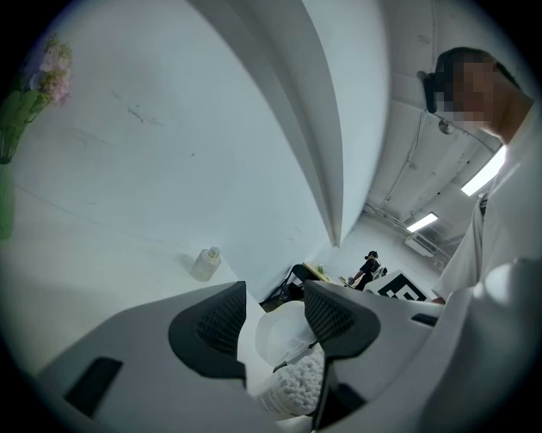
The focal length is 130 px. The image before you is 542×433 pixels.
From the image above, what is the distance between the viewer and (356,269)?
3.432m

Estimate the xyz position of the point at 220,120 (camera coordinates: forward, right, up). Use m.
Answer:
(0.302, -0.141, 0.268)

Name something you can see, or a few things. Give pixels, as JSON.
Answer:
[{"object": "lid", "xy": [276, 339]}]

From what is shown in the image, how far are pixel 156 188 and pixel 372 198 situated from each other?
4.207 metres

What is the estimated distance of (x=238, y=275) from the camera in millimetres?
770

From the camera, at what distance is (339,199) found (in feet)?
3.456

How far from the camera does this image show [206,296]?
2.72 inches

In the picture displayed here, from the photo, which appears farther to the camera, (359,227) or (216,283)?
(359,227)

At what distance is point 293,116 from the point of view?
0.456 m

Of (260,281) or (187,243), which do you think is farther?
(260,281)

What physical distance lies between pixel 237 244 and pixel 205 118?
20.65 inches

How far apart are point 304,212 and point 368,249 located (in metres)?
3.878

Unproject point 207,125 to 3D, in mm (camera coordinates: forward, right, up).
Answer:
(288, -171, 244)

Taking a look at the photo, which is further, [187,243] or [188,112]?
[187,243]

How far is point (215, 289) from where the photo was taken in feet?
0.270

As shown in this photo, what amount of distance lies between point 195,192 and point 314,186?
76.6 centimetres

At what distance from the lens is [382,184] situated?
2412mm

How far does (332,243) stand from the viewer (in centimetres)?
309.7
